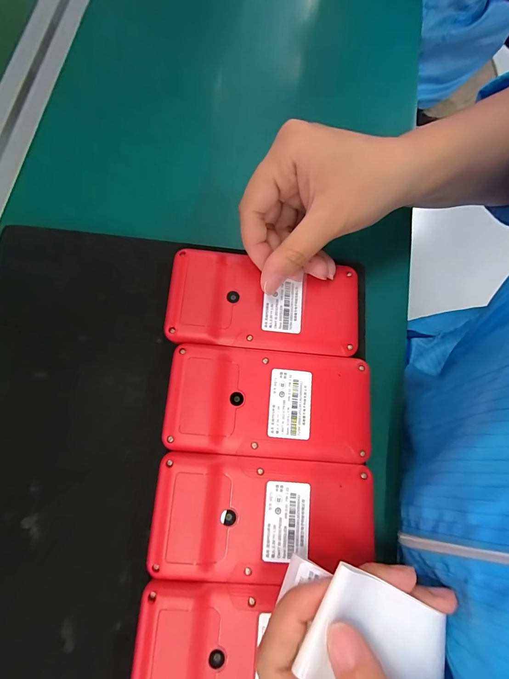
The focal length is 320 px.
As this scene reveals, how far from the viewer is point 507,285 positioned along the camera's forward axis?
208 millimetres

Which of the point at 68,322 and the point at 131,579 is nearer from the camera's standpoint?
the point at 131,579

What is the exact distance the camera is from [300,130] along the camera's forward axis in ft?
0.52

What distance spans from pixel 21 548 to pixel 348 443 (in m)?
0.19

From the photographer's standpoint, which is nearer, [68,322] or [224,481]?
[224,481]

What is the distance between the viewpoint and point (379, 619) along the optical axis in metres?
0.14

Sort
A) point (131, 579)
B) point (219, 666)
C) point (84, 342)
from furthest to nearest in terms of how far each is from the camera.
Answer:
point (84, 342) > point (131, 579) > point (219, 666)

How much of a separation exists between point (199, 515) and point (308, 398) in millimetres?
87

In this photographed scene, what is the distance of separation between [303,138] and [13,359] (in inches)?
8.32

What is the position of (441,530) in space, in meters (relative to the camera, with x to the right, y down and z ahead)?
(0.089, 0.091, 0.154)

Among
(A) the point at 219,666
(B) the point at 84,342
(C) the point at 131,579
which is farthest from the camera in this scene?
(B) the point at 84,342

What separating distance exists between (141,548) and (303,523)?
0.302 ft

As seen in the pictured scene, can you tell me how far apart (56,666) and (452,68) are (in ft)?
2.69

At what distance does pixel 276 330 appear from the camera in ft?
0.66

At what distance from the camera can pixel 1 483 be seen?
18.2 centimetres

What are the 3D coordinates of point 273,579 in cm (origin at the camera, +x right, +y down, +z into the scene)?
(1.0, 12.7, 17.1)

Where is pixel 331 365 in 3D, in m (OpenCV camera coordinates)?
(0.048, 0.016, 0.200)

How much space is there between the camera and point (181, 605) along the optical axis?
0.527 feet

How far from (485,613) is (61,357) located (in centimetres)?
24.7

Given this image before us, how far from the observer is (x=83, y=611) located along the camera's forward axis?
173 mm

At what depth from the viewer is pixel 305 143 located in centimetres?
16.2

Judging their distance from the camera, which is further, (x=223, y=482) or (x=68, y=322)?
(x=68, y=322)

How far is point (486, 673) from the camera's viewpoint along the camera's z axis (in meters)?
0.13
